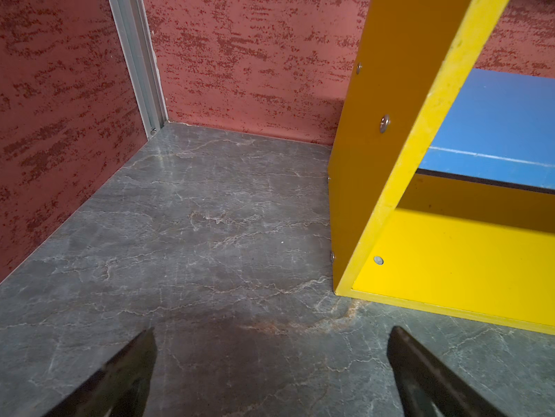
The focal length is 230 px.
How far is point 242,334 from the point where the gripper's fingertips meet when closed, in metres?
0.106

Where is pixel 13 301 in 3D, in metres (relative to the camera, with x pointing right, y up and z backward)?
(-0.217, -0.071, -0.186)

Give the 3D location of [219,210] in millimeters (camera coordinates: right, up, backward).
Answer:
(-70, -3, -280)

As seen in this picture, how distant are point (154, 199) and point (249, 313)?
0.587 ft

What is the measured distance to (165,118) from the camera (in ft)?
1.473

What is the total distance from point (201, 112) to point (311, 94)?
20.9cm

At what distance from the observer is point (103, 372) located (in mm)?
70

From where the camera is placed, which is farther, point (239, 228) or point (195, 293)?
point (239, 228)

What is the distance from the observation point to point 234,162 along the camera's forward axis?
35.5 cm

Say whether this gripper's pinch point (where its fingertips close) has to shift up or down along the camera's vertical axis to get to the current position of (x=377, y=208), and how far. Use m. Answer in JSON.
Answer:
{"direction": "up", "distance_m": 0.050}

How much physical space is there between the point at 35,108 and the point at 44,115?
0.011m

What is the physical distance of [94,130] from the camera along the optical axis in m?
0.333

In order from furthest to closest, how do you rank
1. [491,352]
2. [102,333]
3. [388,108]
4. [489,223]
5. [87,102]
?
[87,102] → [489,223] → [491,352] → [102,333] → [388,108]

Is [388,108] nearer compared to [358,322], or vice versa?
[388,108]

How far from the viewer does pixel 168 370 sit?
16.6 cm

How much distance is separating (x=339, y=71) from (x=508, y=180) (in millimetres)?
306

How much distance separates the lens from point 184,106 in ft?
1.444

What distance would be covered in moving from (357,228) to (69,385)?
8.79 inches

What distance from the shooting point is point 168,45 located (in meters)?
0.377

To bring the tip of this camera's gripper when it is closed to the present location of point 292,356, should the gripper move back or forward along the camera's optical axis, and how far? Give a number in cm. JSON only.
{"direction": "forward", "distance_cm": 8.6}

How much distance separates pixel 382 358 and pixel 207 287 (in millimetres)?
154

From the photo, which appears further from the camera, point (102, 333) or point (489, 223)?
point (489, 223)

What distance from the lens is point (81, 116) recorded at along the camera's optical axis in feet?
1.009

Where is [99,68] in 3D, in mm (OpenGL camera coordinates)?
(-252, 185, -323)

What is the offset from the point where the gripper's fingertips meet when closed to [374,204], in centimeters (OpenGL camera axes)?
(6.5, 5.3, -5.6)

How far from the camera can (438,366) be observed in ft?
0.238

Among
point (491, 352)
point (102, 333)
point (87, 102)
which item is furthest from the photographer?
point (87, 102)
